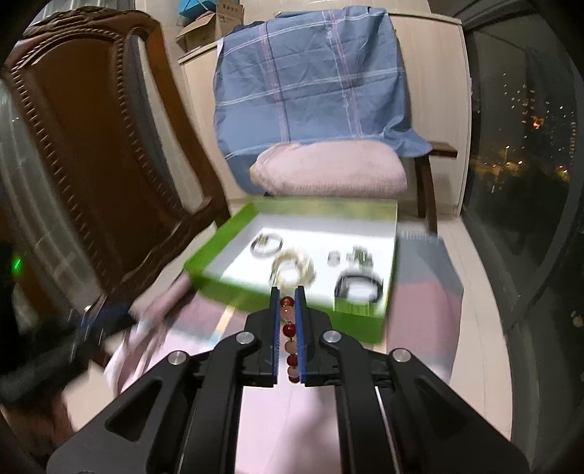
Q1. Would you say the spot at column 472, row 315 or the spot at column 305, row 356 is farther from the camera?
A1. The spot at column 472, row 315 is more distant.

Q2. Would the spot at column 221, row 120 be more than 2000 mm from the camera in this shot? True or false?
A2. False.

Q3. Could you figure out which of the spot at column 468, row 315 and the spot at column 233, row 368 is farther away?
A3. That would be the spot at column 468, row 315.

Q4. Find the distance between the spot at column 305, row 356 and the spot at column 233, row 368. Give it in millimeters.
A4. The distance is about 25 mm.

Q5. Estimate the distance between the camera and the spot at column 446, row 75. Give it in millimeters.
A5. Roughly 629 mm from the viewpoint.

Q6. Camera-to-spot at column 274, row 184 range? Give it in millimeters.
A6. It's 508 mm away.

